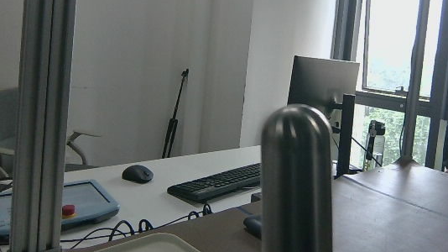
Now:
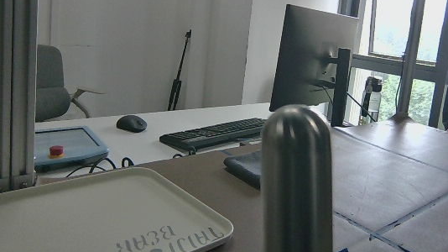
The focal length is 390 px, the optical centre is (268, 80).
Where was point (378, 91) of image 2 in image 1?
[382, 134]
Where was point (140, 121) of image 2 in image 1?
[146, 171]
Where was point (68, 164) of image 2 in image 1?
[80, 223]
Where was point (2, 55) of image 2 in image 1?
[35, 130]
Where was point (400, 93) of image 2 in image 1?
[404, 136]
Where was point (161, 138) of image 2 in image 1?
[169, 189]
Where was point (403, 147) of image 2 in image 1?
[414, 195]
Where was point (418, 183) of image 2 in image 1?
[435, 237]
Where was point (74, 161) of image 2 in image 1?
[86, 221]
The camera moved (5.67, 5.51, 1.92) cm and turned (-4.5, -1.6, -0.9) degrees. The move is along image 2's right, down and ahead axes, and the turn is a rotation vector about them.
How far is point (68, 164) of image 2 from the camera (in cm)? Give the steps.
In image 1: (80, 223)
Lens distortion: small
With the camera's turn undone = (80, 223) rotated by (4.5, 1.6, 0.9) degrees = (96, 185)
Disparity in x = 96 − 68 = 28 px
Pixels from centre = 96 − 268 = -172 px
Depth = (focal length × move right − pixels from centre × move ahead) / disparity = (390 × 5.67 − (-172) × 1.92) / 28 = (2211.3 − (-330.24)) / 28 = 2541.54 / 28 = 90.8 cm
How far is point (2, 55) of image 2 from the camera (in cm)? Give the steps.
In image 1: (35, 130)
Lens distortion: small
With the camera's turn undone = (35, 130) rotated by (4.5, 1.6, 0.9) degrees = (50, 95)
Disparity in x = 50 − 2 = 48 px
Pixels from centre = 50 − 268 = -218 px
Depth = (focal length × move right − pixels from centre × move ahead) / disparity = (390 × 5.67 − (-218) × 1.92) / 48 = (2211.3 − (-418.56)) / 48 = 2629.86 / 48 = 54.8 cm
